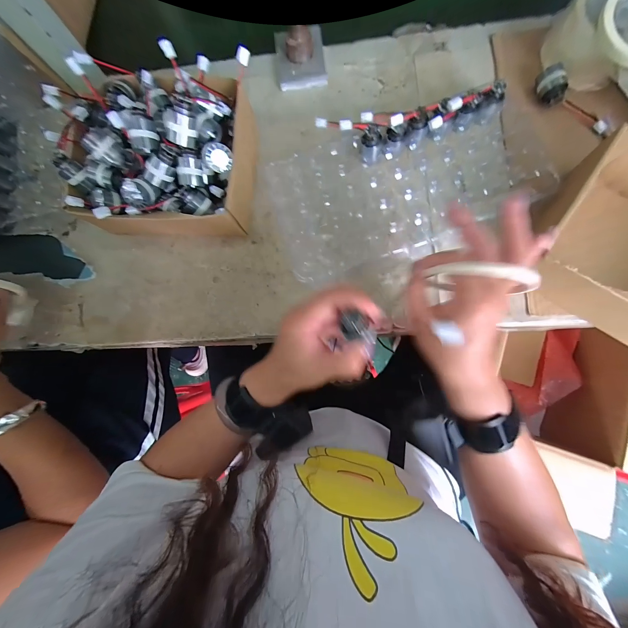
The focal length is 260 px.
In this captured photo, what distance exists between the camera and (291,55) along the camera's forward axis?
391 mm

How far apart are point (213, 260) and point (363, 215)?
0.718 ft

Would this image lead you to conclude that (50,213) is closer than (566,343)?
Yes

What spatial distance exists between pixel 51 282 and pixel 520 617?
60.2 cm

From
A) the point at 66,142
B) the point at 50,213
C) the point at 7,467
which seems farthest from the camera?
the point at 50,213

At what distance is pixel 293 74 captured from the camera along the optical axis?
0.40 m

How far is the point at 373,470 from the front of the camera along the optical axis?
304mm

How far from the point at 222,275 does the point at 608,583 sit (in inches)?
56.59

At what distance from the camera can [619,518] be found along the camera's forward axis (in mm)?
872

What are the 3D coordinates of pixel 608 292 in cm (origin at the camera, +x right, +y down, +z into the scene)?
(28.4, -2.1, 25.4)

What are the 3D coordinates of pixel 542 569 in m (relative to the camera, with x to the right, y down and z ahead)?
(0.189, 0.211, 0.217)

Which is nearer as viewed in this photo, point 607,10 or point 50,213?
point 607,10

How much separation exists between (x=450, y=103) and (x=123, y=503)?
54.6cm

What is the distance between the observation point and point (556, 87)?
1.110 ft

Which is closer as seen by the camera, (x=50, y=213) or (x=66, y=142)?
(x=66, y=142)

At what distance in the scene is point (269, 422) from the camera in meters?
0.27

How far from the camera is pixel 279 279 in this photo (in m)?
0.36

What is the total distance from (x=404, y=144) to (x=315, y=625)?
18.48 inches

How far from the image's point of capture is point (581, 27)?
12.19 inches

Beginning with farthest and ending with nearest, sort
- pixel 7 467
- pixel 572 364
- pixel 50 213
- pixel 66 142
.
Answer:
pixel 572 364
pixel 50 213
pixel 66 142
pixel 7 467

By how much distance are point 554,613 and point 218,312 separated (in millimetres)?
397

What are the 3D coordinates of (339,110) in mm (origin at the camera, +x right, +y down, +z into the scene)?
(39, -305, 395)

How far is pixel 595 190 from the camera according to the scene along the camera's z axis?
33.4 centimetres
